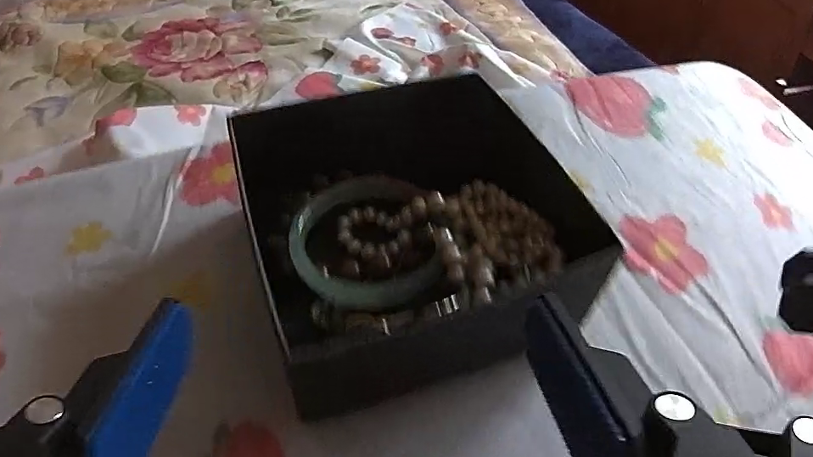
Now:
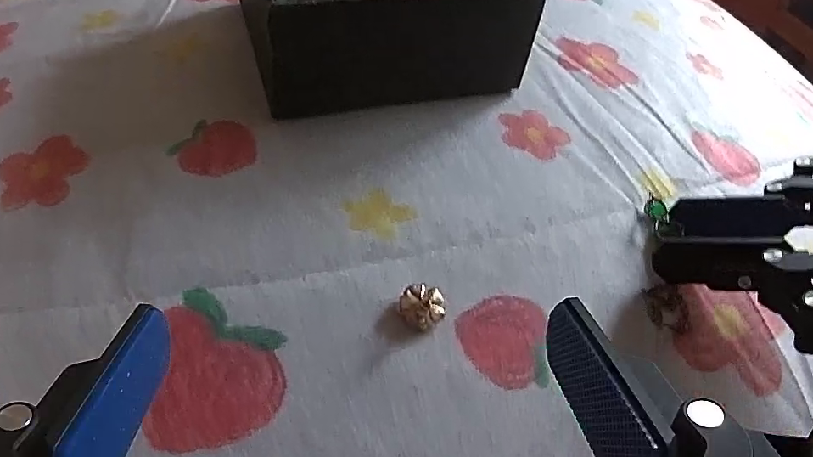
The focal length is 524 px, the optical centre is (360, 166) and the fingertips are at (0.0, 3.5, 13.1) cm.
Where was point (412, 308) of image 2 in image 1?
out of view
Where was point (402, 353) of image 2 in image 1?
out of view
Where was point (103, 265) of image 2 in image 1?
out of view
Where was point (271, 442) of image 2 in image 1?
out of view
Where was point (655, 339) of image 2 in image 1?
out of view
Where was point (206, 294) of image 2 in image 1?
out of view
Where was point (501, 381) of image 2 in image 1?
out of view
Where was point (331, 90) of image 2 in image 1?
[368, 393]
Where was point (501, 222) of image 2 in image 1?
out of view
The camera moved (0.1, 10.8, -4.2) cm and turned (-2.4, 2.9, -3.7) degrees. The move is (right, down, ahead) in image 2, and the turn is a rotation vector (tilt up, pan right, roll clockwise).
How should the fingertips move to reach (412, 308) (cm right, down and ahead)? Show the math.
Same point in image 1: out of view, so can't triangulate
Estimated depth ≈ 16.1 cm
Right of the camera ≈ 1.7 cm
Down from the camera ≈ 4.5 cm
Offset = (right, down, depth) − fingertips = (1.7, 4.5, 16.1) − (0.0, 3.5, 13.1) = (1.7, 1.0, 3.0) cm
If I closed now, would that point be between the fingertips? no
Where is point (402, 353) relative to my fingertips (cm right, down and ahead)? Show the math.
Same point in image 1: out of view, so can't triangulate
Estimated depth ≈ 15.2 cm
Right of the camera ≈ 1.3 cm
Down from the camera ≈ 5.7 cm
Offset = (right, down, depth) − fingertips = (1.3, 5.7, 15.2) − (0.0, 3.5, 13.1) = (1.3, 2.2, 2.1) cm
If I closed now, would that point be between the fingertips? no
